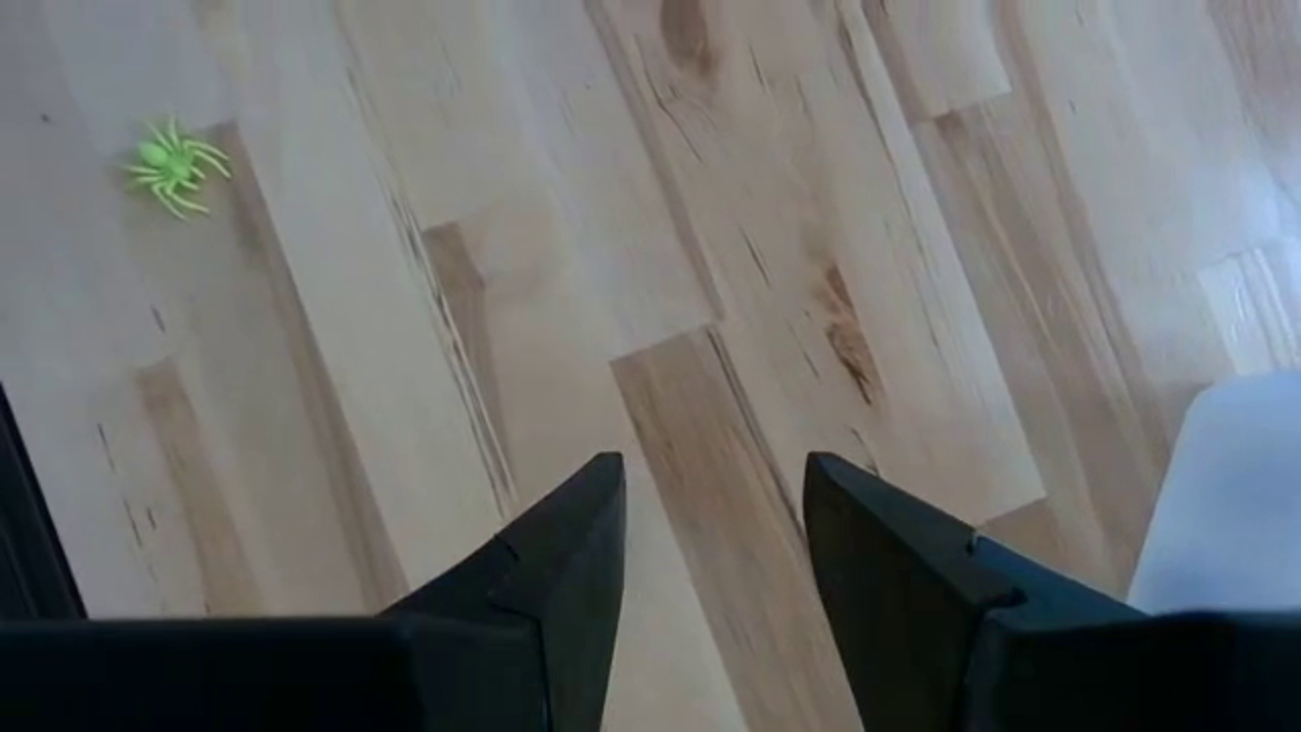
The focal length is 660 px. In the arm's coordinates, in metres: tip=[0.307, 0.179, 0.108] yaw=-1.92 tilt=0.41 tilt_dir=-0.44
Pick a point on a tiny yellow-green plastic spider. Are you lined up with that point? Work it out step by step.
Tiny yellow-green plastic spider: at (173, 151)
Going straight down, the gripper lands at: (683, 436)
Offset right in the picture ~ -0.171 m
Offset up in the picture ~ 0.094 m
Picture right, in the arm's axes = (cos(yaw), sin(yaw)) = (cos(-1.92), sin(-1.92)) = (-0.342, -0.940)
Picture up, in the arm's axes = (-sin(yaw), cos(yaw)) = (0.940, -0.342)
Move = offset right * picture right + offset up * picture up = -0.171 * (-0.342, -0.940) + 0.094 * (0.940, -0.342) = (0.147, 0.129) m
New position = tip + move = (0.307, 0.179) + (0.147, 0.129) = (0.454, 0.308) m
Length of the move = sqrt(0.147**2 + 0.129**2) = 0.196 m
Lined up (within 0.02 m)? 0.196 >= 0.02, so no
